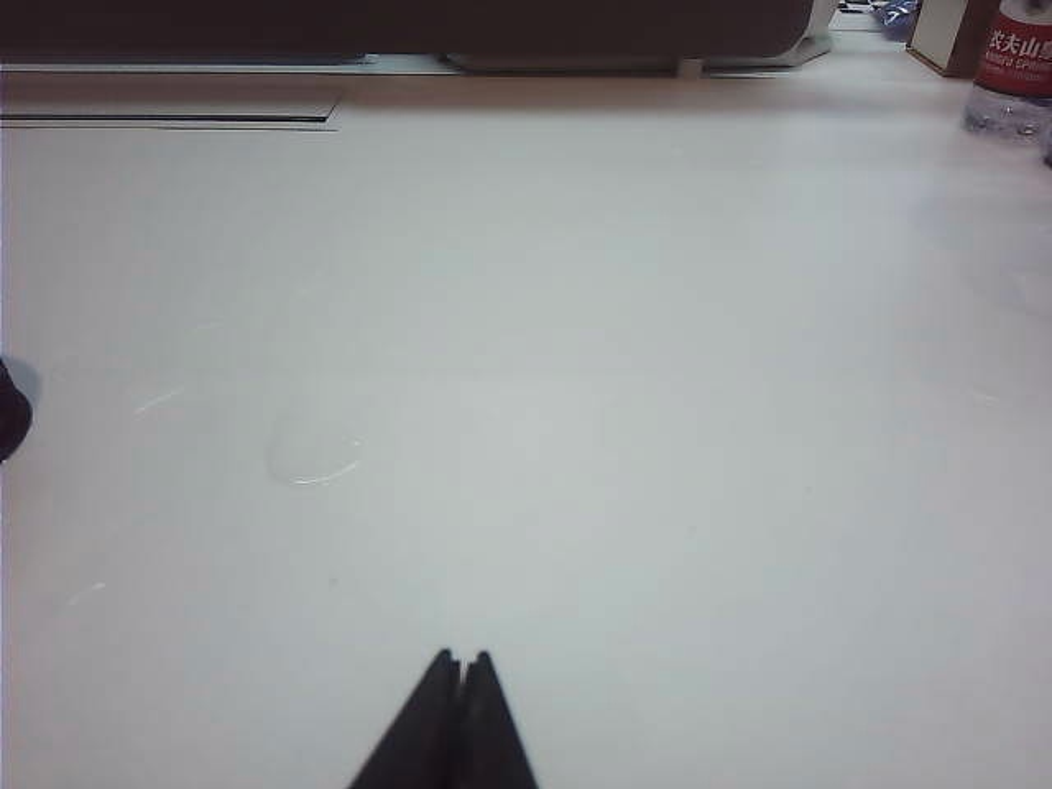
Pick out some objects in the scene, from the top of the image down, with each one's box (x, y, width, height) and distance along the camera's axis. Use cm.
1. plastic water bottle: [965, 0, 87, 140]; 59.4 cm
2. brown cardboard box: [907, 0, 92, 79]; 74.9 cm
3. black rounded object: [0, 362, 31, 100]; 30.4 cm

